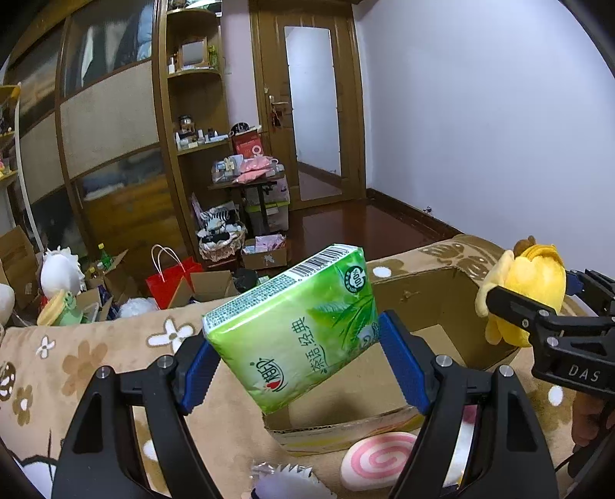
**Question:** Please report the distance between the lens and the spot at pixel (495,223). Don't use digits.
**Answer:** Ninety-eight centimetres.

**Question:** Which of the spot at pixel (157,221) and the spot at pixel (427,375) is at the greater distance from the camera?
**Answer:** The spot at pixel (157,221).

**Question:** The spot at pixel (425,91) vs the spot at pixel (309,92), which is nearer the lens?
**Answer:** The spot at pixel (425,91).

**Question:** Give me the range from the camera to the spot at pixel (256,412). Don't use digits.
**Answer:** Twenty-three centimetres.

